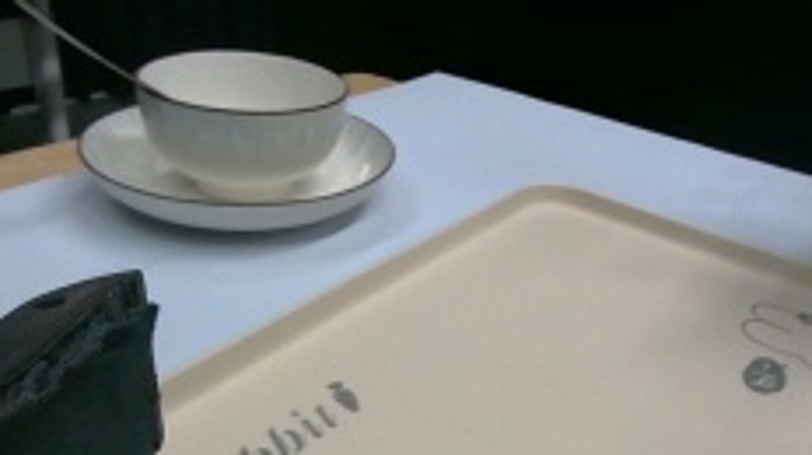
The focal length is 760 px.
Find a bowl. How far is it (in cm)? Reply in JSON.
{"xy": [264, 117], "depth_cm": 38.5}
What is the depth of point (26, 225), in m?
0.402
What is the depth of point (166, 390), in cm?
28.3
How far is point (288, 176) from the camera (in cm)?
42.1
